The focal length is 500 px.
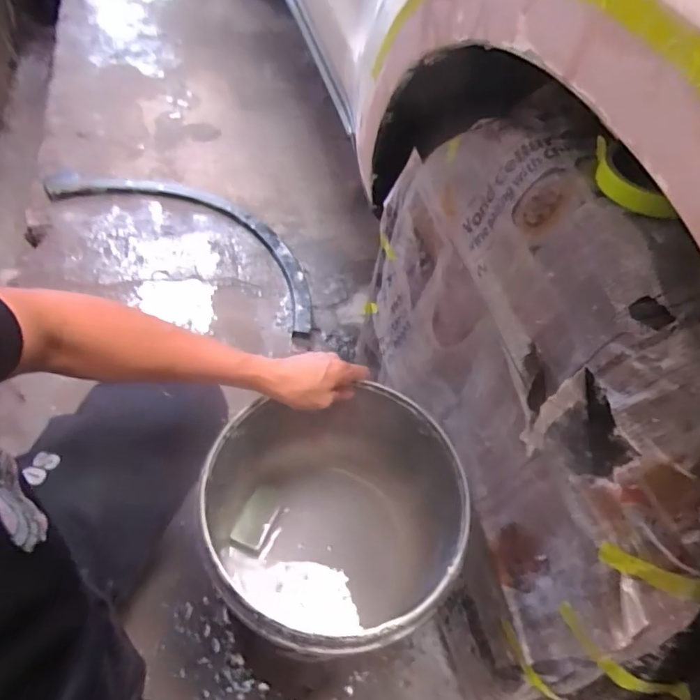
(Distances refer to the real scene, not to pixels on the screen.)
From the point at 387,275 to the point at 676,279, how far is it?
47.3 centimetres

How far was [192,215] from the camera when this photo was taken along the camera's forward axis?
1.300 meters

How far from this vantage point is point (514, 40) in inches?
15.76

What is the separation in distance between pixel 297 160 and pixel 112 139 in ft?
1.718

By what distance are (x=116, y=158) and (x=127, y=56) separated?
517mm

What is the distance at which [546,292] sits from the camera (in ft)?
1.511

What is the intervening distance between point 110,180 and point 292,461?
99.1 cm

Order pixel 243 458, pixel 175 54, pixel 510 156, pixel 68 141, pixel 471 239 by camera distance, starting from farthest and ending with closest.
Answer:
pixel 175 54, pixel 68 141, pixel 243 458, pixel 471 239, pixel 510 156

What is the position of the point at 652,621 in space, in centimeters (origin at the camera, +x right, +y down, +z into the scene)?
(24.0, 21.5, 39.5)

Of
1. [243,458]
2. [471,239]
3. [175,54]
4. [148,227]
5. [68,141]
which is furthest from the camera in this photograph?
[175,54]

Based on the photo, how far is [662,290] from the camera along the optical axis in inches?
14.59

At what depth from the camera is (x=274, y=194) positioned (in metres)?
1.452

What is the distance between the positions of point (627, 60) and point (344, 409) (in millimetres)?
495

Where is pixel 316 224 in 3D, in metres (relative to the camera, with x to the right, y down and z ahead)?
(-0.090, -0.341, 1.353)

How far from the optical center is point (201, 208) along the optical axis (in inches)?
51.63

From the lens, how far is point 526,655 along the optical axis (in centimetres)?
55.8

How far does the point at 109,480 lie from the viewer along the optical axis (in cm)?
62.4

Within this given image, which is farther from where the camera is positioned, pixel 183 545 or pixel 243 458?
pixel 183 545

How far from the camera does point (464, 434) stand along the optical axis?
25.02 inches

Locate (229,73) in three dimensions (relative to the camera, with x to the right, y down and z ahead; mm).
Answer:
(-410, -938, 1692)

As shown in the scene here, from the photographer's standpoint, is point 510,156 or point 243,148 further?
point 243,148

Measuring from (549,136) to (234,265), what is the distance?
887 mm

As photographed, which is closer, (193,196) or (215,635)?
(215,635)
